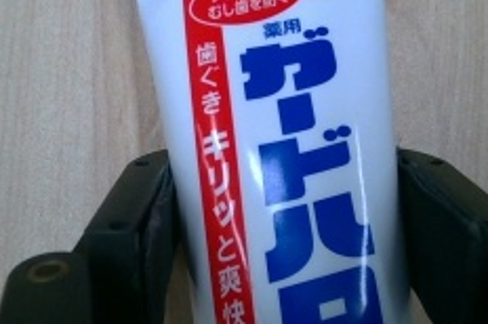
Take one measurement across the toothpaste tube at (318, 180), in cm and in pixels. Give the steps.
True span ≈ 3.8 cm
Edges: (180, 193), (396, 174)
Apparent span = √((396 - 180)² + (193 - 174)²) = 217 px
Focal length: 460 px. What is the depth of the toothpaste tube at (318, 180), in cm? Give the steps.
Distance from the camera = focal length × true span / apparent span = 460 × 3.8 / 217 = 8.1 cm
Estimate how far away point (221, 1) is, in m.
0.078
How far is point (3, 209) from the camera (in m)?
0.107
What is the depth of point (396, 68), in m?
0.118
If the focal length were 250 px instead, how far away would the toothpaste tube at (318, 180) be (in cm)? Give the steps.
Distance from the camera = focal length × true span / apparent span = 250 × 3.8 / 217 = 4.4 cm
